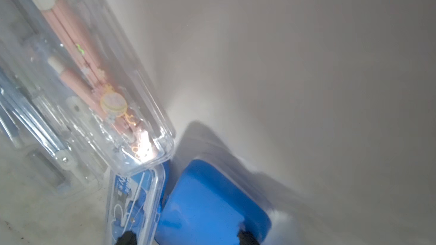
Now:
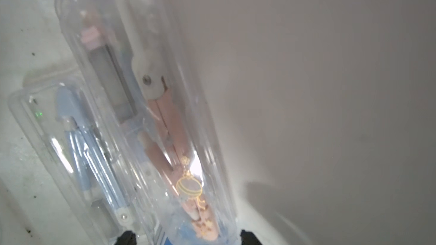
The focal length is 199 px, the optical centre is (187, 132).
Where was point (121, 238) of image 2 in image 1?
on the gripper
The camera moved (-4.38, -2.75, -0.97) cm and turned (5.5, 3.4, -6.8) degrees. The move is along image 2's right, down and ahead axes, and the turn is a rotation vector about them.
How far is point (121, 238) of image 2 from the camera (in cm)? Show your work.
Same point in image 1: it moves with the camera, so can't triangulate
Depth by eye ≈ 8.6 cm
